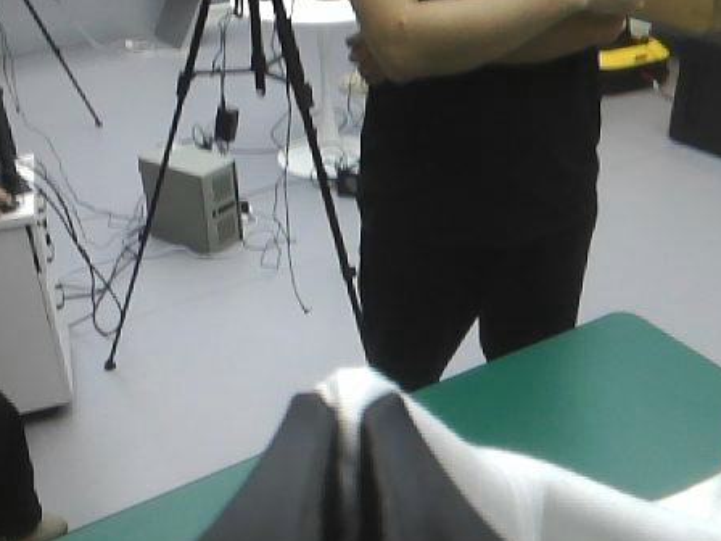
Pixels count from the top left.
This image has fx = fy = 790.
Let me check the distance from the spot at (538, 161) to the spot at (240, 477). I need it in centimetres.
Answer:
roughly 61.6 cm
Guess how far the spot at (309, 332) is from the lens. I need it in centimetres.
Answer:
roughly 267.8 cm
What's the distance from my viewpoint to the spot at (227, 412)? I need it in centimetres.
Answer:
roughly 235.0 cm
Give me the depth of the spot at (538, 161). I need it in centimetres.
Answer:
roughly 116.4 cm
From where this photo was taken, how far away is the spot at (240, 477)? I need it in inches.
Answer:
roughly 35.0 in
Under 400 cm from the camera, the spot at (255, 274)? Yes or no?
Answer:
yes
